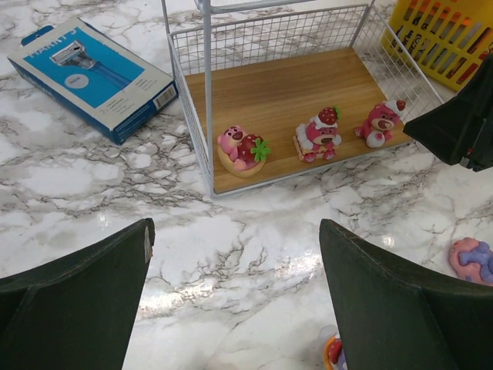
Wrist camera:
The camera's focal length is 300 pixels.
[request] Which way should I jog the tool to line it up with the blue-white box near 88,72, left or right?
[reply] left
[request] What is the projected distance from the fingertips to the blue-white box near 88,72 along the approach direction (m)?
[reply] 0.294 meters
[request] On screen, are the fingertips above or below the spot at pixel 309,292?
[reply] above
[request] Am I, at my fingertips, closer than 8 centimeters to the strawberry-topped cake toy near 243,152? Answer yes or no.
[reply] no
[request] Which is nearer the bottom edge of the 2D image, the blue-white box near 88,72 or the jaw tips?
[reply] the jaw tips
